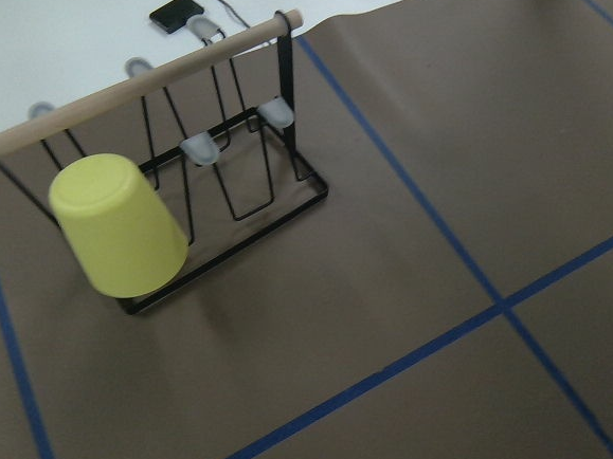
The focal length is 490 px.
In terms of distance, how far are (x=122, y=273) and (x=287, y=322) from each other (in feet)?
0.530

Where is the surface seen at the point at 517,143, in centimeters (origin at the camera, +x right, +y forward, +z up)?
(23.4, 53.8, 9.6)

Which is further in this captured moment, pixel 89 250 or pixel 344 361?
pixel 344 361

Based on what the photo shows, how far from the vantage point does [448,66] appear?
23.11 inches

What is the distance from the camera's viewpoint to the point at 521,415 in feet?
1.355

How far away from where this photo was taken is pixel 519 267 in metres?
0.473

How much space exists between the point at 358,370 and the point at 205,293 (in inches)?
6.02

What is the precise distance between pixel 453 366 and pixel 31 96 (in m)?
0.631

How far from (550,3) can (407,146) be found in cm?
32.4

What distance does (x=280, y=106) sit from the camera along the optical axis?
0.356 m

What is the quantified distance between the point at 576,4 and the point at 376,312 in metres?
0.523

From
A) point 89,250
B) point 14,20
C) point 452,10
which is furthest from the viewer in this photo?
point 14,20

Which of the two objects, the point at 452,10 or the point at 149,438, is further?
the point at 452,10

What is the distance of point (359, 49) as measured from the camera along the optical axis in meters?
0.594

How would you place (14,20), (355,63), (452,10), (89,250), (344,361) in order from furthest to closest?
1. (14,20)
2. (452,10)
3. (355,63)
4. (344,361)
5. (89,250)

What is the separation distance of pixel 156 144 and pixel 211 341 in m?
0.223

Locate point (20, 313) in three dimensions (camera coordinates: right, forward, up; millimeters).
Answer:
(-251, 439, -74)

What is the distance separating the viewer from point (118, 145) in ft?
1.714

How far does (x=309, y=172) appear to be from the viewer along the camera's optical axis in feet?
1.678

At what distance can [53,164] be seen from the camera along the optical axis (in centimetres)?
50.8

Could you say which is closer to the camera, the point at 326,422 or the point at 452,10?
the point at 326,422

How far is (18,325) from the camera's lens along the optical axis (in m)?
0.434

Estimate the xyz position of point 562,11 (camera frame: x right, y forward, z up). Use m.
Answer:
(0.341, 0.639, 0.291)
